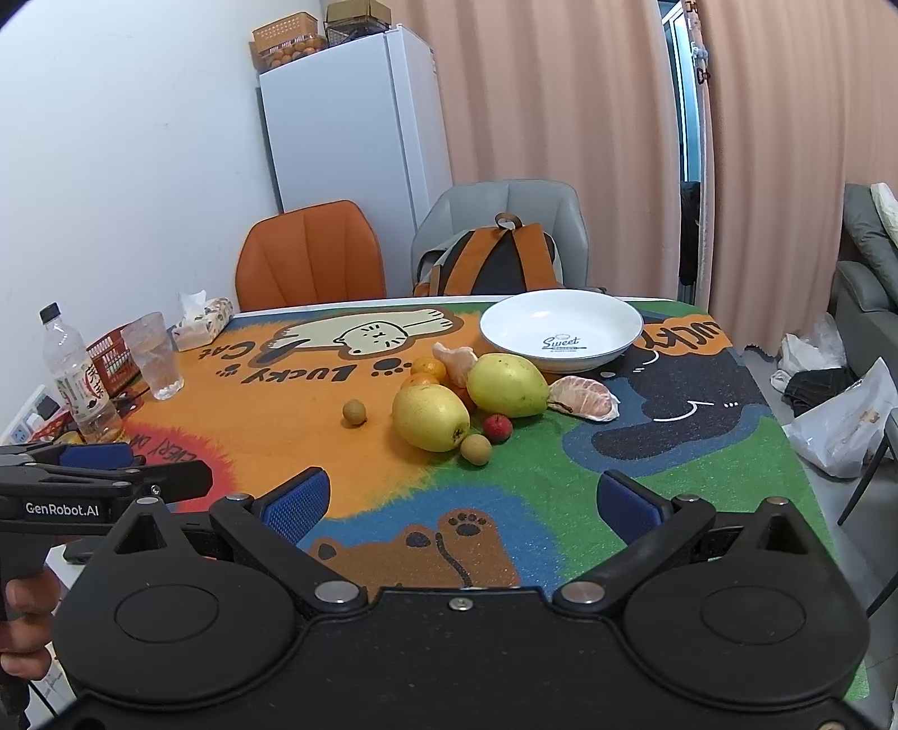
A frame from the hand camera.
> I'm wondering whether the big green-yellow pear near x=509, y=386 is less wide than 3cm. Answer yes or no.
No.
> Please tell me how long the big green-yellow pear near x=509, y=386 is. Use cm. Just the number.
8.0
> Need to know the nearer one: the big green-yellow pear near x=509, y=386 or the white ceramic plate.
big green-yellow pear
